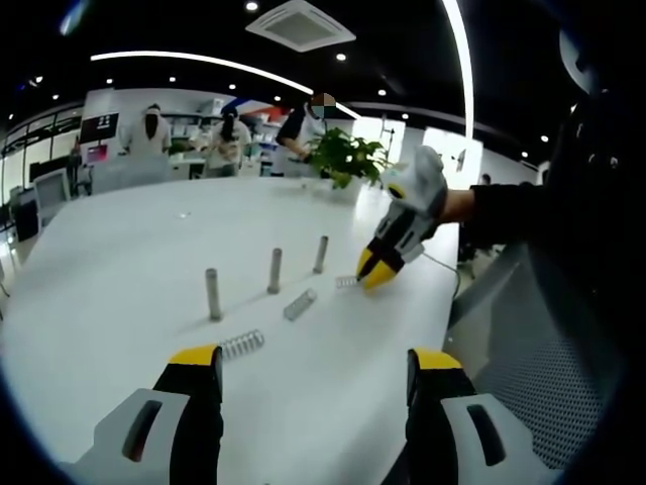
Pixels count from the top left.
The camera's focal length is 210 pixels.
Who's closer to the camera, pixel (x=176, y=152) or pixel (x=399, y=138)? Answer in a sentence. Pixel (x=176, y=152) is the nearer one.
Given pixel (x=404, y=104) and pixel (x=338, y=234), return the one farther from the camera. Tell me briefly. Probably pixel (x=404, y=104).
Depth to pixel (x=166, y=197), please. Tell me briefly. Somewhere near 0.59 meters.
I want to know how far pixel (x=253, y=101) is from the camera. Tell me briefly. 3.87 meters, roughly.
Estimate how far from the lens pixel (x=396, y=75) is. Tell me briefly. Roughly 2.67 meters from the viewpoint.
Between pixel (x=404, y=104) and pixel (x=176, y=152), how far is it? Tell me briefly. roughly 4.57 meters
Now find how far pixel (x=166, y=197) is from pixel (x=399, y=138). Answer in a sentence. That's roughly 5.04 meters.
